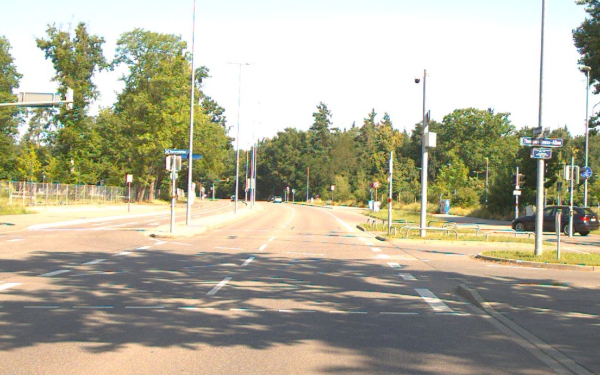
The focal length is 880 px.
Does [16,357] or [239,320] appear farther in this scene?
[239,320]

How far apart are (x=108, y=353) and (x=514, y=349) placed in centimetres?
404

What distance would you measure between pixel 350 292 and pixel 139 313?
420 cm

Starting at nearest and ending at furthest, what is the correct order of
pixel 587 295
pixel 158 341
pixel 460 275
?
pixel 158 341, pixel 587 295, pixel 460 275

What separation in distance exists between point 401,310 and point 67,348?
4.83 meters

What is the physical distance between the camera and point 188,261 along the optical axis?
20.9 metres

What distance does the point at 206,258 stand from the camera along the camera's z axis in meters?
22.0

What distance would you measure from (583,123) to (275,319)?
161ft

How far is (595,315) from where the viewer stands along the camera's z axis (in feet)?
37.4

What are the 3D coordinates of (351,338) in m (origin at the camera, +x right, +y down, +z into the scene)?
(0.57, 1.59, 9.62)

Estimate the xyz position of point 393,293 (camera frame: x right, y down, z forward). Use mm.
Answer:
(1527, 1642, 14202)

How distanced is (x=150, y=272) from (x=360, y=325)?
8.13 metres

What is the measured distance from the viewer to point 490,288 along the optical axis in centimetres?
1411

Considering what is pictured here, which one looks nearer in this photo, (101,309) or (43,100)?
(101,309)

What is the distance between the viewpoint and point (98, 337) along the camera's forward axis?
9.58m

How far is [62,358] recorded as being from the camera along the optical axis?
8.29m

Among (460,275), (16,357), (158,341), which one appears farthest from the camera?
(460,275)

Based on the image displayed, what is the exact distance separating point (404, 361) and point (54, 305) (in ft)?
19.6

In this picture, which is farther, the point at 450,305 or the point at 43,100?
the point at 43,100

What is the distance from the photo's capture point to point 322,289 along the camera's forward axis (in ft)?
48.3

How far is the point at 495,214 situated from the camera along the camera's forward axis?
2622 inches

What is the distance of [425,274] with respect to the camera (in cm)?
1780

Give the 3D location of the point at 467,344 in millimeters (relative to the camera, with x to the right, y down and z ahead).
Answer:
(1772, 1588, 9208)
